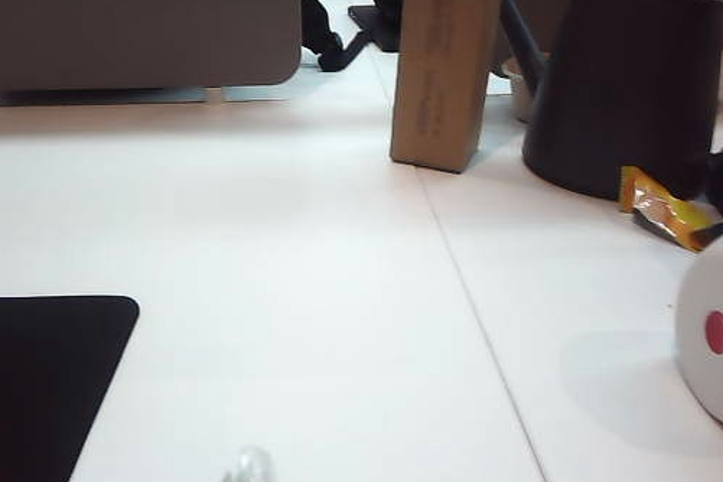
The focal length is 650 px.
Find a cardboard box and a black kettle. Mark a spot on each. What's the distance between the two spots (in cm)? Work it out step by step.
Cardboard box: pixel (448, 31), depth ≈ 51.8 cm
Black kettle: pixel (621, 65), depth ≈ 48.2 cm
Difference in the image plane ≈ 12.4 cm
Depth difference = 51.8 - 48.2 = 3.6 cm
Distance = √(difference in the image plane² + depth difference²) = √(12.4² + 3.6²) = 12.9 cm
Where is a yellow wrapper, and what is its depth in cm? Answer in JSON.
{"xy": [665, 209], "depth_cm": 46.5}
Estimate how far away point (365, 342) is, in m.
0.365
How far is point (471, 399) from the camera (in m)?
0.324
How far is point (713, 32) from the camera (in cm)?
46.5
